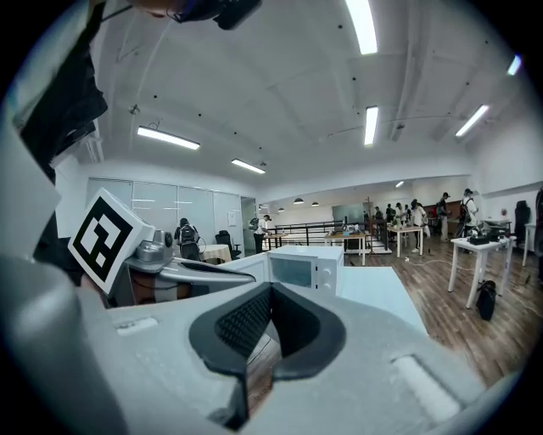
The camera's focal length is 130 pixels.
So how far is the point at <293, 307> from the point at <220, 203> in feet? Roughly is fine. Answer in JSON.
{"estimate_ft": 14}
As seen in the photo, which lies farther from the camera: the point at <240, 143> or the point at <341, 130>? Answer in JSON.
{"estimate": "point at <240, 143>"}
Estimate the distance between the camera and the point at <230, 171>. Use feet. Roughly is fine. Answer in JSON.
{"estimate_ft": 14}
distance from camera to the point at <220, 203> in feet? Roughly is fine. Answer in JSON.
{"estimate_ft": 13}
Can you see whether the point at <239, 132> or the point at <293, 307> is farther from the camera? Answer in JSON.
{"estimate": "point at <239, 132>"}
